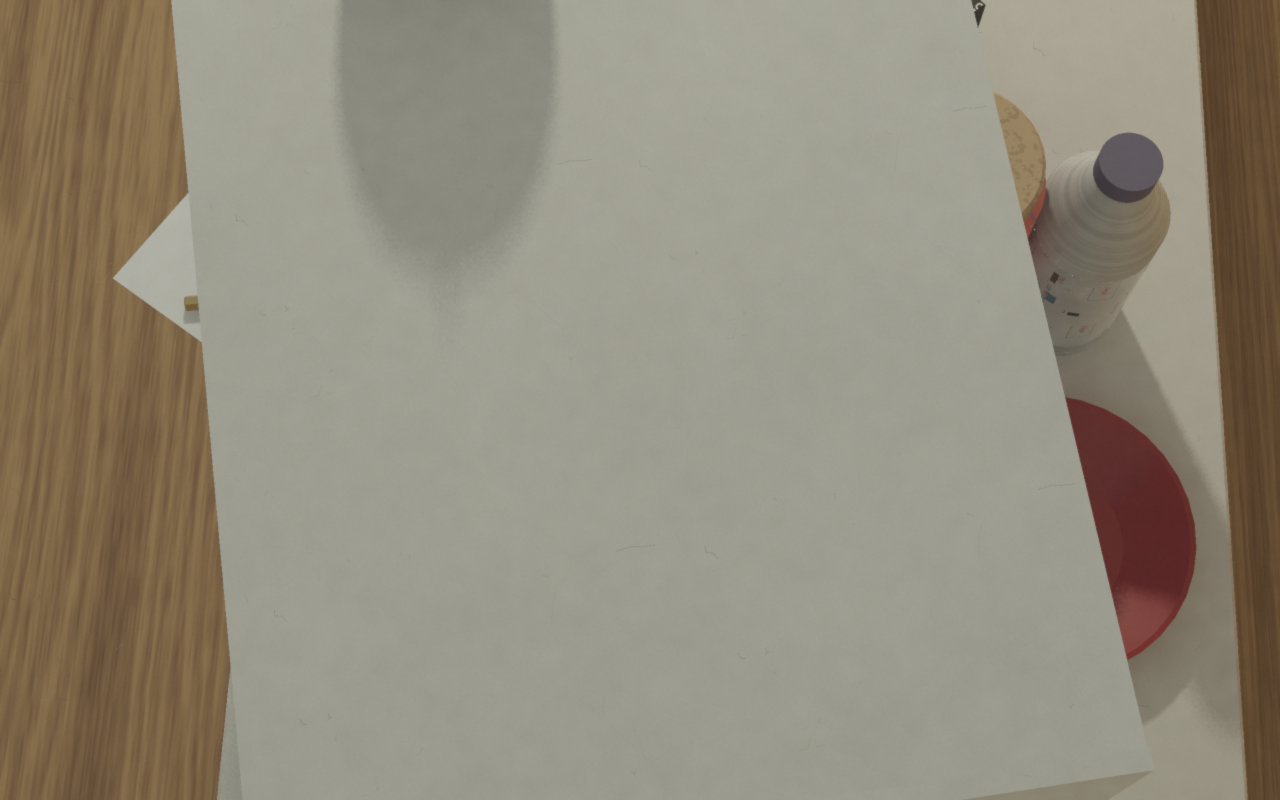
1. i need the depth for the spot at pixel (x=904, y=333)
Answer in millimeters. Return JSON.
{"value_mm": 644}
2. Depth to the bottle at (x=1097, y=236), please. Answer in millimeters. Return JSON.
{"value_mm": 974}
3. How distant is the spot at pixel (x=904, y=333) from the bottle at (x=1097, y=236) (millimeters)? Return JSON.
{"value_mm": 361}
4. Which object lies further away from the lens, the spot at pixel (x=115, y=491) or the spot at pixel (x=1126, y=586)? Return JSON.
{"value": "spot at pixel (x=115, y=491)"}
